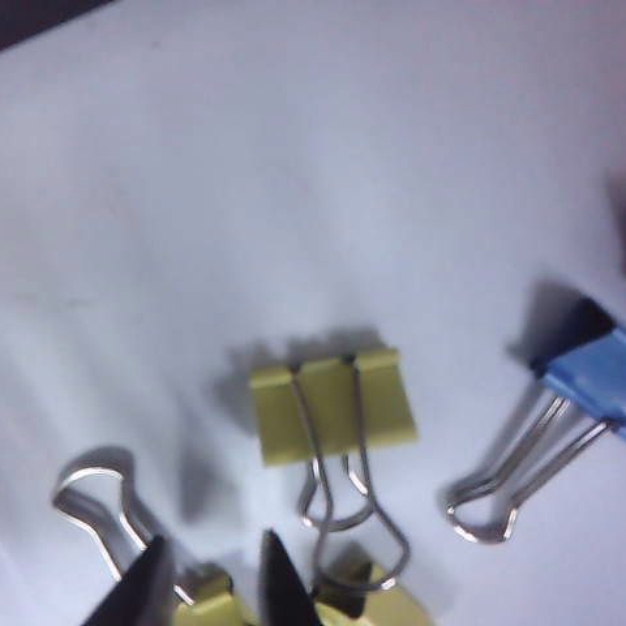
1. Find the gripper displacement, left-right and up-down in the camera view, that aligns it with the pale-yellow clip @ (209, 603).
left by 0.3 centimetres and down by 2.1 centimetres
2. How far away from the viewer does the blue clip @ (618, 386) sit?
9.7 centimetres
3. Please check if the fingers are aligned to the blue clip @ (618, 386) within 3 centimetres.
no
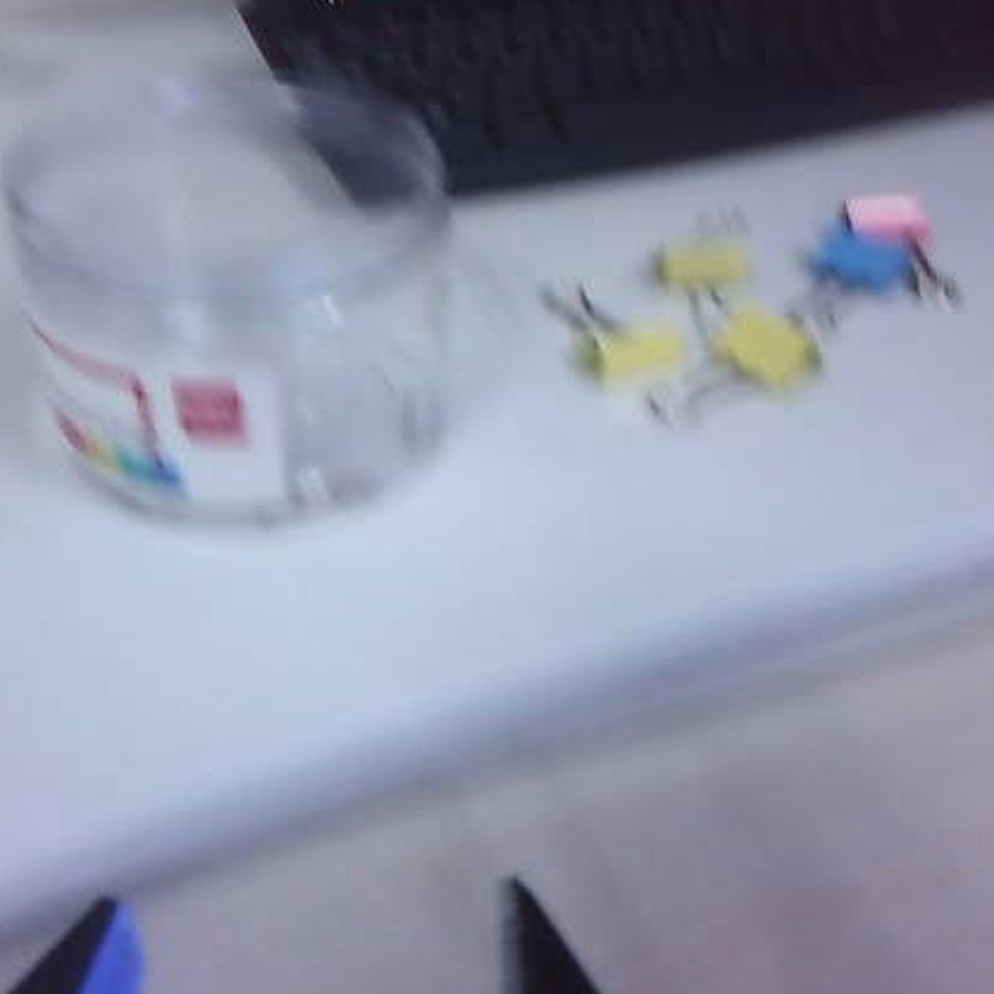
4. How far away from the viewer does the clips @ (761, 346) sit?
29.8 centimetres
